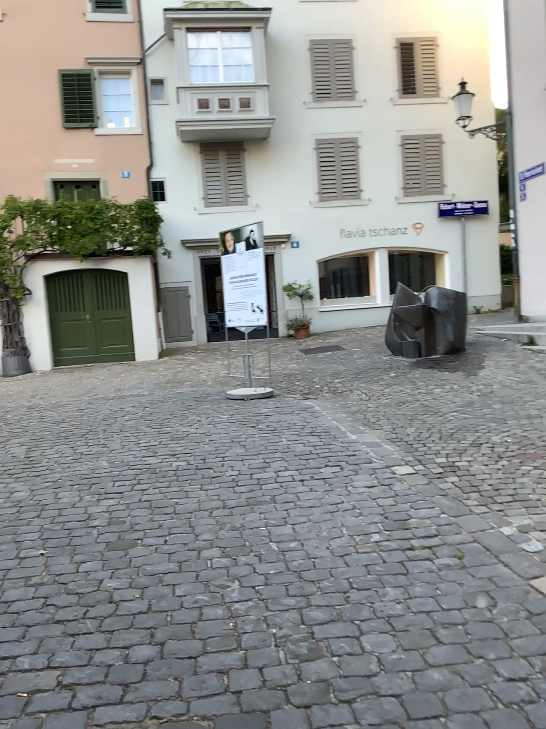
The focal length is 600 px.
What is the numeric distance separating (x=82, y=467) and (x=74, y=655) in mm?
2681

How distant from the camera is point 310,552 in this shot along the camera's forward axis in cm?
315

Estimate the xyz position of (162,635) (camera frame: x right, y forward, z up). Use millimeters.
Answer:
(-443, 2436, -1123)

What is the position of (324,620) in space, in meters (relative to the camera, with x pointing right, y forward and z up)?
(0.22, 2.48, -1.08)

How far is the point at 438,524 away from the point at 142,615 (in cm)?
171

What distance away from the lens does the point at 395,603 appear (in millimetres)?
2588

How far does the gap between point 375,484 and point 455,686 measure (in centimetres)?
214

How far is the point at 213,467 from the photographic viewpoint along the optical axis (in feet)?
15.6

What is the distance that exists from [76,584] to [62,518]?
968 mm

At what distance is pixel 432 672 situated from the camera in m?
2.12

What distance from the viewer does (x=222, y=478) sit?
448 centimetres

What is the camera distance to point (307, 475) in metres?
4.45

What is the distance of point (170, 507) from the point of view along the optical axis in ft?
12.9

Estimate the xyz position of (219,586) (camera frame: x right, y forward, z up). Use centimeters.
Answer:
(-25, 281, -107)

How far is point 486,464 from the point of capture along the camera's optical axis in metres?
4.36

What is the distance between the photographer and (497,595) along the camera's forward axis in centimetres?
262
